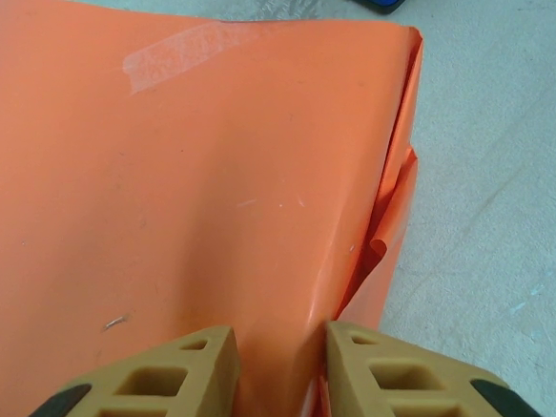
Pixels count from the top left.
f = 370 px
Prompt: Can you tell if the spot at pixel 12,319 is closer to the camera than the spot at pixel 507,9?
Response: yes

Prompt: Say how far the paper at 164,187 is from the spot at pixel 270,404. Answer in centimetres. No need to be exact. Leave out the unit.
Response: 6

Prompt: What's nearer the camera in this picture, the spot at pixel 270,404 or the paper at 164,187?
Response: spot at pixel 270,404

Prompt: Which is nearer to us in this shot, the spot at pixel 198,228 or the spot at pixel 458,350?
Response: spot at pixel 198,228

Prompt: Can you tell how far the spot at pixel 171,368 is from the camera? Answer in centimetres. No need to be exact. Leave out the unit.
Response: 7

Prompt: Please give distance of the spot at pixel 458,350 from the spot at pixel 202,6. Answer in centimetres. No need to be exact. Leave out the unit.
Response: 23

